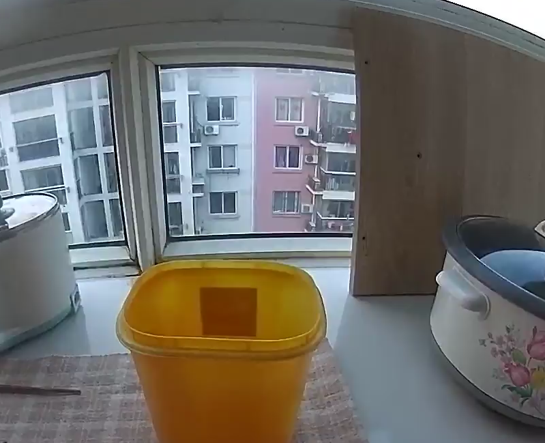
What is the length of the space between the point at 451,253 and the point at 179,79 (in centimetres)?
43.7

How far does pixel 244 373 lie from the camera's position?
0.840 feet

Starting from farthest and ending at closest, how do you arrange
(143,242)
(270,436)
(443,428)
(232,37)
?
1. (143,242)
2. (232,37)
3. (443,428)
4. (270,436)

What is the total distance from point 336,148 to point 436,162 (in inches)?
6.66

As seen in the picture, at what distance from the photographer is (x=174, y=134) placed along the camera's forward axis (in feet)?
2.047

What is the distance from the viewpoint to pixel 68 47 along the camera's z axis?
0.485 meters

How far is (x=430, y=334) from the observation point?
515 millimetres

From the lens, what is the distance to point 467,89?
1.844 feet

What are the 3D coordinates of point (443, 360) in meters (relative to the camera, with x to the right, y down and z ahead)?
(0.199, 0.143, 0.430)

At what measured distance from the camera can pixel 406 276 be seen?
1.971ft

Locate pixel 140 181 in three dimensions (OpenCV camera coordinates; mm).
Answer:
(-185, -63, 583)

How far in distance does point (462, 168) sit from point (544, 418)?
36.6 cm

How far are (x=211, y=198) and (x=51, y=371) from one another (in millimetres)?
370

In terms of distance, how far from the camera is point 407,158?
22.27 inches

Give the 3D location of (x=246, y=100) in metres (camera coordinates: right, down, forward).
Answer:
(-0.034, -0.187, 0.626)

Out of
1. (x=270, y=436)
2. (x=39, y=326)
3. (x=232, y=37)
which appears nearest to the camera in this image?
(x=270, y=436)

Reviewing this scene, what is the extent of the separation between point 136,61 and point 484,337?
53.1 cm

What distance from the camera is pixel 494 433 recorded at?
0.354 m

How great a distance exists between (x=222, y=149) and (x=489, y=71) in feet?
1.445

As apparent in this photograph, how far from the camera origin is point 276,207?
699 mm

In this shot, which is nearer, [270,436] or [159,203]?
[270,436]

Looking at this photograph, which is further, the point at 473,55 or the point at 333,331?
the point at 473,55

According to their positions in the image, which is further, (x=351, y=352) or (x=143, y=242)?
(x=143, y=242)
